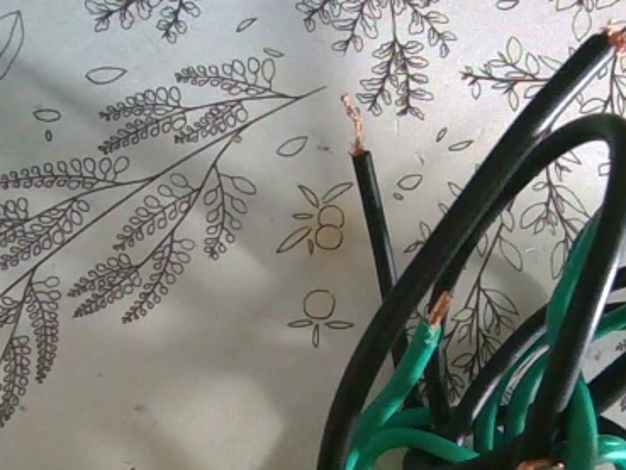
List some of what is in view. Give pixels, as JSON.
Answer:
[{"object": "cables", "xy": [601, 374]}]

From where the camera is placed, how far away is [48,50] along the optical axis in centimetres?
12.2

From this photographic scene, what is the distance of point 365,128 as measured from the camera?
130 mm

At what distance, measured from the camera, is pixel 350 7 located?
0.138 metres

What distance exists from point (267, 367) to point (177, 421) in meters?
0.017

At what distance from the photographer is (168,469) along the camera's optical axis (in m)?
0.103

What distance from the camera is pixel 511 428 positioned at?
0.101 meters

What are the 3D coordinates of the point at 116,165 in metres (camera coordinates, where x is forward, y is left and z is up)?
(0.118, 0.035, 0.012)

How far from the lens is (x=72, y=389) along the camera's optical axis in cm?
10.4

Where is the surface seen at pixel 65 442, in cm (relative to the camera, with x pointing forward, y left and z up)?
(10.2, 3.9, -3.3)

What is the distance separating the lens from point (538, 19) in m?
0.148

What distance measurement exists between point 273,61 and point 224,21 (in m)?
0.013

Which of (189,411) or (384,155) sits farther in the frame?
(384,155)

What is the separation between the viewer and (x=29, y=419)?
0.102 metres

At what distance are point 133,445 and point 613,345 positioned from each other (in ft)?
0.296

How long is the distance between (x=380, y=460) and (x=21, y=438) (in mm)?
58

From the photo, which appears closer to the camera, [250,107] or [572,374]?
[572,374]

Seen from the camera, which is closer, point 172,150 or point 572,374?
point 572,374
